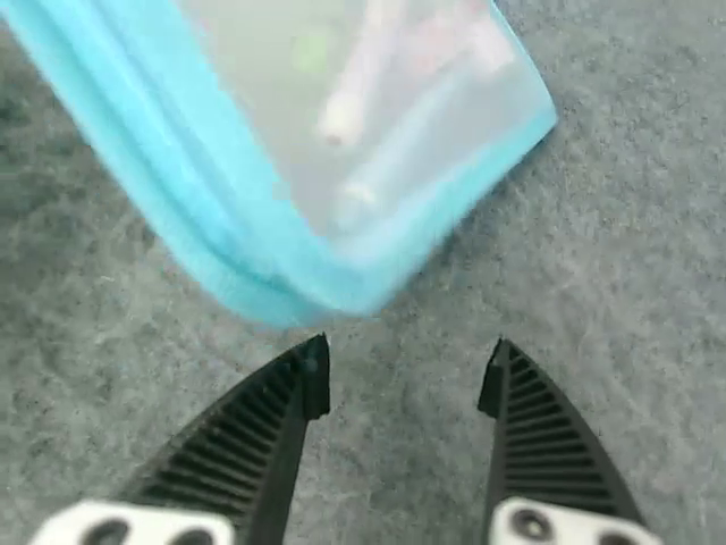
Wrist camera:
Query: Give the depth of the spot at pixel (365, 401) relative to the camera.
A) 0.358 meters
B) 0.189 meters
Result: B) 0.189 meters
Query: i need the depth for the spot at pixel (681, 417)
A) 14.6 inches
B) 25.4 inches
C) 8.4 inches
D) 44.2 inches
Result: C) 8.4 inches
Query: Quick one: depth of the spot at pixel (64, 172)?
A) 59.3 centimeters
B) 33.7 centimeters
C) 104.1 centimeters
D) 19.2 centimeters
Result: D) 19.2 centimeters
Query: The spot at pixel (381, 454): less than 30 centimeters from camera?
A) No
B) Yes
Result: B) Yes
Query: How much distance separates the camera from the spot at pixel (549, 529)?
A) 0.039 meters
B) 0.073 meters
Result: B) 0.073 meters
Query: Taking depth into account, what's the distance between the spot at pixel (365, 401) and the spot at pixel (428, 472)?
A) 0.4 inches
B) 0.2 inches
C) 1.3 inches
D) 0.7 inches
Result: C) 1.3 inches
